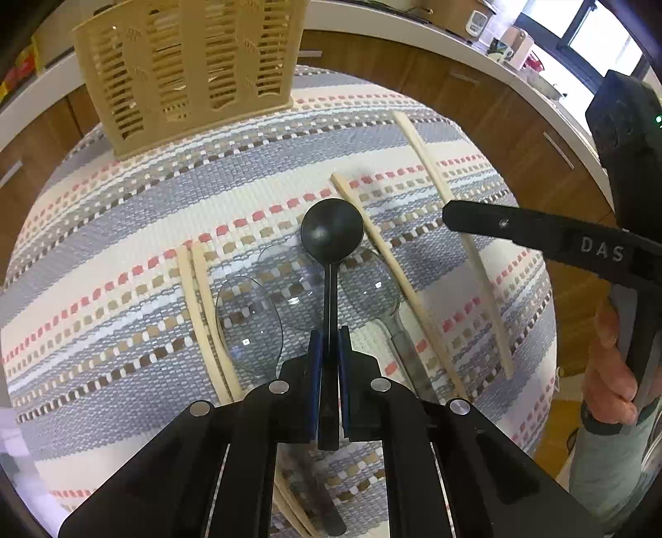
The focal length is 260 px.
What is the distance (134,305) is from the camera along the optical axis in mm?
121

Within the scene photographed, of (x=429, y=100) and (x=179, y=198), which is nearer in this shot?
(x=179, y=198)

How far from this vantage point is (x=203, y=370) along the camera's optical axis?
0.391ft

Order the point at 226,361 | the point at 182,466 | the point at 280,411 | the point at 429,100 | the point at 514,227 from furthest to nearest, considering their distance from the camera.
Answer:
1. the point at 429,100
2. the point at 226,361
3. the point at 514,227
4. the point at 280,411
5. the point at 182,466

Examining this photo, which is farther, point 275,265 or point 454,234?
point 454,234

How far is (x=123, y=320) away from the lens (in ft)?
0.378

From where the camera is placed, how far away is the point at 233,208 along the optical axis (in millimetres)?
158

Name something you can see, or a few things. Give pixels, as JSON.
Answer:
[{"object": "white worktop", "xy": [475, 54]}, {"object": "bright window", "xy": [579, 25]}, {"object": "mug", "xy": [502, 51]}]

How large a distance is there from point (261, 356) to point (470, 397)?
0.142 meters

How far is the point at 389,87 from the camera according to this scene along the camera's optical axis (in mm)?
416

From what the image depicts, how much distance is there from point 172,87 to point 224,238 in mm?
135

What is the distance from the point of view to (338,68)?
0.327m

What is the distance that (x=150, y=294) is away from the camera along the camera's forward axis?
0.126 m

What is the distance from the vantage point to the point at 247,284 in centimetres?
14.2

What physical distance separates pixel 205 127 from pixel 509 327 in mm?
314

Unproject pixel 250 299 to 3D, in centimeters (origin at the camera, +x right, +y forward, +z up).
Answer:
(-4.6, 13.9, -1.4)

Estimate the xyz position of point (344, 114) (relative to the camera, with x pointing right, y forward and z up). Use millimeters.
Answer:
(13, 223, 164)

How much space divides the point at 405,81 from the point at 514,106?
466 millimetres
